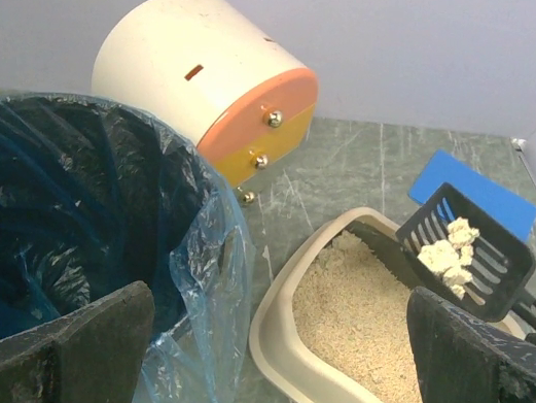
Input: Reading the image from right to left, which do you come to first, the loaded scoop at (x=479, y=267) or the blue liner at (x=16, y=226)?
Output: The loaded scoop
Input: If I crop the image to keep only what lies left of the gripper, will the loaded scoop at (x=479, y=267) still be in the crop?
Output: No
